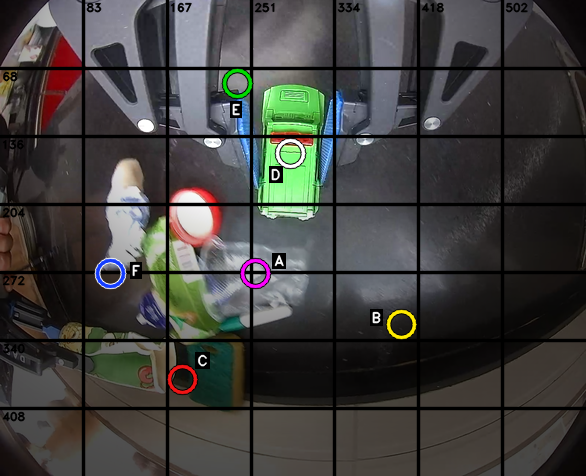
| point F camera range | 266 mm |
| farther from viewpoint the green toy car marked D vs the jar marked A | the jar |
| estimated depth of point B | 205 mm |
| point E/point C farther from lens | point C |
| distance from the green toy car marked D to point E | 117 mm |
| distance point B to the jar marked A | 160 mm |
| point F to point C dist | 197 mm |
